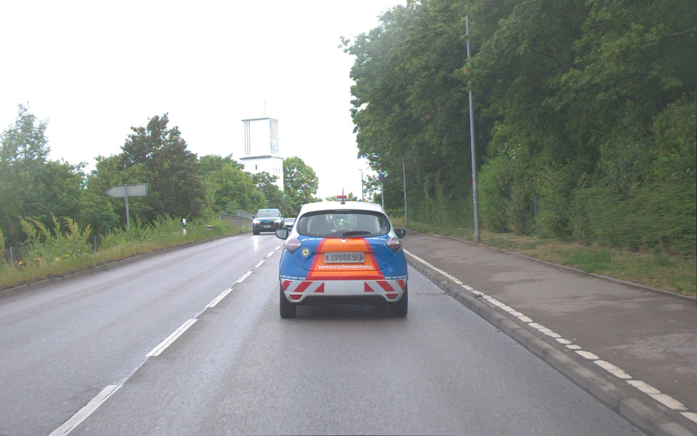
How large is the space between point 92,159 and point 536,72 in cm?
2797

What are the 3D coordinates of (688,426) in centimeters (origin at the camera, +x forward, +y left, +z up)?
(785, -216, -133)

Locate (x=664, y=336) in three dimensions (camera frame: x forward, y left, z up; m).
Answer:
(12.30, -3.14, -1.21)

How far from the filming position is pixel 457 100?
163 ft

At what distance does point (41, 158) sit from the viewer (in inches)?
2144

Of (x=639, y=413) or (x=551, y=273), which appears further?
(x=551, y=273)

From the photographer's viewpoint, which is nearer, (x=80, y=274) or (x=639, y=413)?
(x=639, y=413)

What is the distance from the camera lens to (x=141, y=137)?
64.9m

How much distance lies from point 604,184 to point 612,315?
52.9 feet

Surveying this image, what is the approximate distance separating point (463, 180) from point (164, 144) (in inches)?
619

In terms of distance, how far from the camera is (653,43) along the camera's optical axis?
2365cm

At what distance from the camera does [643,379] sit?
9796 mm

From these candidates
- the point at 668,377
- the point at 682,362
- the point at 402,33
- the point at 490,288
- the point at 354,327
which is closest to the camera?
the point at 668,377

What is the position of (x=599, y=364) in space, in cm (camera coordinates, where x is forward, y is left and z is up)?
(1085, -221, -130)

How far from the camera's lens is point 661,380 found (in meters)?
9.73

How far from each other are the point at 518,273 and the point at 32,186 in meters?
34.1

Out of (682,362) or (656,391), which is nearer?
(656,391)

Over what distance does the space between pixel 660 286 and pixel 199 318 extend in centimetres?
653

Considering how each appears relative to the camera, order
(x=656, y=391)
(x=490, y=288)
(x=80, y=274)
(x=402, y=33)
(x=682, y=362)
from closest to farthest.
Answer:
(x=656, y=391), (x=682, y=362), (x=490, y=288), (x=80, y=274), (x=402, y=33)

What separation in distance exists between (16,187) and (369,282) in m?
39.5

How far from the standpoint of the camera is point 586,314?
1479 centimetres

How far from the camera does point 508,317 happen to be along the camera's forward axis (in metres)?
15.3

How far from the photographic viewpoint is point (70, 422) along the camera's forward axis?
8.67m
